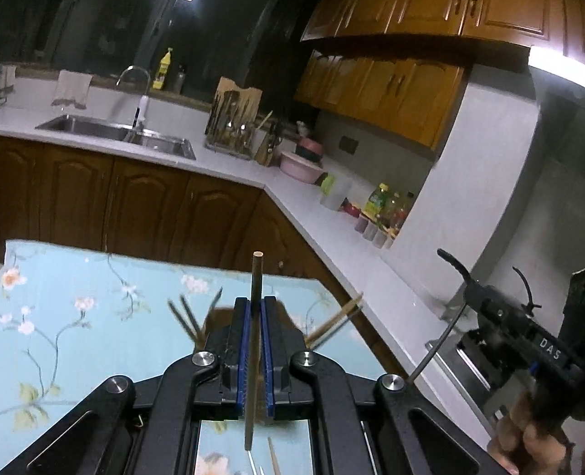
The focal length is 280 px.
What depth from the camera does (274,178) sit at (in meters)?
1.52

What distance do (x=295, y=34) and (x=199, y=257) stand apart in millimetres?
1676

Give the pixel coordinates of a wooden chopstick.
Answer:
[257,274]

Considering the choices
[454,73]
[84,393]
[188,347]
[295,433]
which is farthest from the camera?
[454,73]

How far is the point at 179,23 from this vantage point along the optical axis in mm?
1307

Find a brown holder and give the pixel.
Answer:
(216, 316)

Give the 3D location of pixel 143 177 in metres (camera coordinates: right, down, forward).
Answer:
(-0.647, -0.267, 1.093)

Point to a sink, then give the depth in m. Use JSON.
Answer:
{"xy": [115, 130], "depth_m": 1.208}

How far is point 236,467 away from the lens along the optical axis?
27.7 cm

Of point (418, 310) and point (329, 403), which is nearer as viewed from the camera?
point (329, 403)

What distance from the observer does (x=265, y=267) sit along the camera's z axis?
1226 mm

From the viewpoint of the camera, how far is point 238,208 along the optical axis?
4.514 ft

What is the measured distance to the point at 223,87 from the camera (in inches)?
55.98

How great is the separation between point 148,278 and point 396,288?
748mm

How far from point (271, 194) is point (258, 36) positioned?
1.22 m

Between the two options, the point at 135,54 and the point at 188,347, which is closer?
the point at 188,347

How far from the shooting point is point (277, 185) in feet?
4.68

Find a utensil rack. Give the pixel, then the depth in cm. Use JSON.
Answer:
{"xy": [233, 126], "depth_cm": 148.8}

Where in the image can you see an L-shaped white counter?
(302, 207)

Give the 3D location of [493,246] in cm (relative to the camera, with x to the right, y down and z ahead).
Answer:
(67.6, 3.2, 76.1)

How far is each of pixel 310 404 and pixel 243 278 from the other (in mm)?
613

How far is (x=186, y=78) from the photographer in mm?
1493
